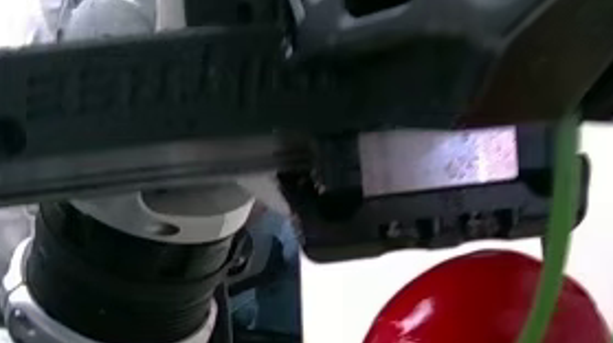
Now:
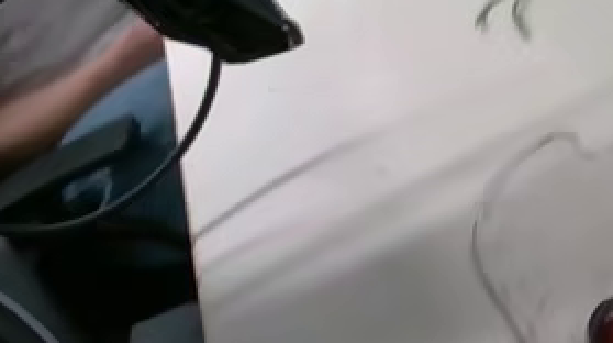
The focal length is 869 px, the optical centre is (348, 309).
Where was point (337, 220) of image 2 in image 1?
out of view
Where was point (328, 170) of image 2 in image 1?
out of view
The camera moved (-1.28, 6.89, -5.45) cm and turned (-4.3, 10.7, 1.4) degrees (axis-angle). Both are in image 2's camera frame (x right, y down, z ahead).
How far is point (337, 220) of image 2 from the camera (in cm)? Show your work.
In image 1: out of view, so can't triangulate
Depth by eye ~ 41.2 cm
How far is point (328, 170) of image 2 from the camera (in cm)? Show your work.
In image 1: out of view, so can't triangulate
Depth by eye ~ 44.1 cm
